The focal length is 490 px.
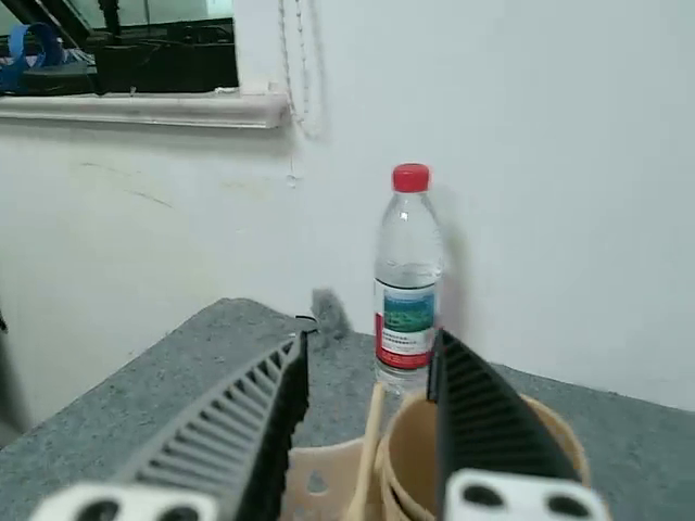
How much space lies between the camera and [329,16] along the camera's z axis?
48.1cm

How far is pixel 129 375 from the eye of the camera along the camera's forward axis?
0.55 metres

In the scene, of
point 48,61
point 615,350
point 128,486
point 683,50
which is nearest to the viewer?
point 128,486

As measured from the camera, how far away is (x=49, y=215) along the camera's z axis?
2.636 feet

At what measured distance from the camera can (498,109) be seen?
0.44 m

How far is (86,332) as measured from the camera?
87.0 centimetres

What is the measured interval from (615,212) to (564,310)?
10.4 centimetres

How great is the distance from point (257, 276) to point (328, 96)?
250 mm

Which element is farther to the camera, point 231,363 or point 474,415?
point 231,363

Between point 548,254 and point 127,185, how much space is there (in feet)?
1.83

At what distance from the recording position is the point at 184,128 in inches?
24.03

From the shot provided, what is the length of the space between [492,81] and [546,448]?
1.338 ft

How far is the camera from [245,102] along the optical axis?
0.52 metres

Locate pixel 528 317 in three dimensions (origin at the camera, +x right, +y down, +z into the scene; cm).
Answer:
(18.2, 5.6, 49.0)

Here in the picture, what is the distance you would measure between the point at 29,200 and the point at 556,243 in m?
0.81

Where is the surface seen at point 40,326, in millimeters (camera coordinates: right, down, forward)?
(-582, 123, 938)

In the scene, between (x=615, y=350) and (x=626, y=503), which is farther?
(x=615, y=350)

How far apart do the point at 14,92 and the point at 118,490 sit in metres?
0.87

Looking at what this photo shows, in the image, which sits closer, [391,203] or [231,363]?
[391,203]

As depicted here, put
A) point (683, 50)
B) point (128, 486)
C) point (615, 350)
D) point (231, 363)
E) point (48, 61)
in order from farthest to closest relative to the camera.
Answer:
point (48, 61), point (231, 363), point (615, 350), point (683, 50), point (128, 486)

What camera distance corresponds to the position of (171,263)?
705 mm

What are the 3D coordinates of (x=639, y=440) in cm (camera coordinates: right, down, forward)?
(25.4, 15.5, 42.6)

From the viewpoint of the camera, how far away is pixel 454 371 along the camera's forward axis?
0.11m
